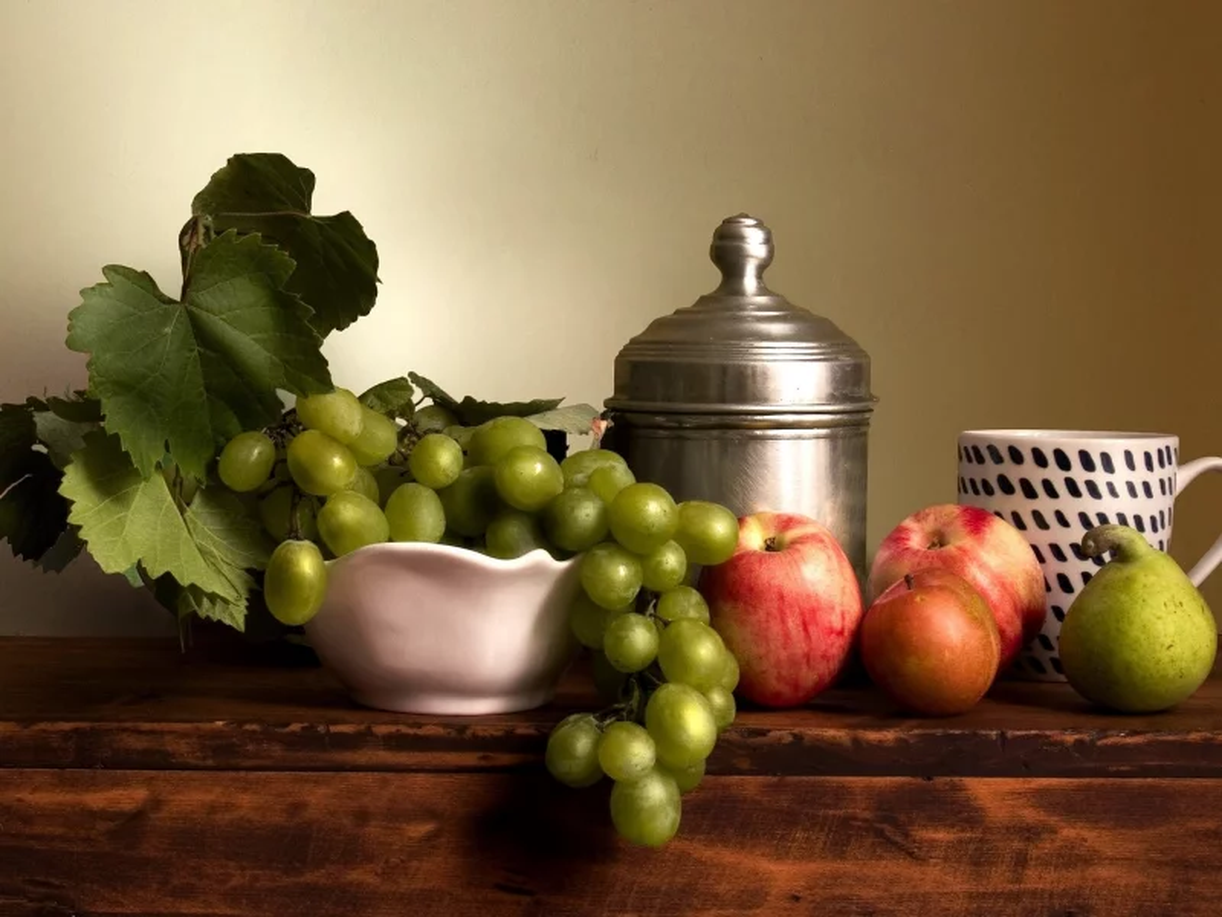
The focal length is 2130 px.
Q1. Depth of the red apple at (784, 607) from the viewer (mm)?
A1. 849

Q2. Let's figure out how wide the green pear at (1137, 628) is. In mm, please.
A2. 61

Q3. will need to grip the canister lid at (741, 346), how wide is it
In mm, please.
A3. 104

